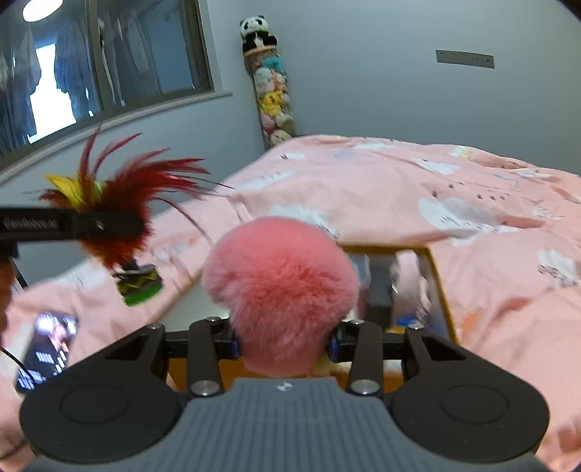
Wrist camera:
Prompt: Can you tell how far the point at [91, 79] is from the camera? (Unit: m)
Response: Its depth is about 1.008 metres.

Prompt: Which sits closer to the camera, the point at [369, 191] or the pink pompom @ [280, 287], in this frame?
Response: The pink pompom @ [280, 287] is closer.

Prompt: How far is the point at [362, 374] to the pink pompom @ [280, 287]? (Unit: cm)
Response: Estimated: 5.0 centimetres.

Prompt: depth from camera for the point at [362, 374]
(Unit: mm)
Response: Depth: 62 millimetres.

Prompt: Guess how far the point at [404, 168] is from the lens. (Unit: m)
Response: About 0.609 metres.

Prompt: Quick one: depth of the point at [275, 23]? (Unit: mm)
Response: Depth: 1670 millimetres.

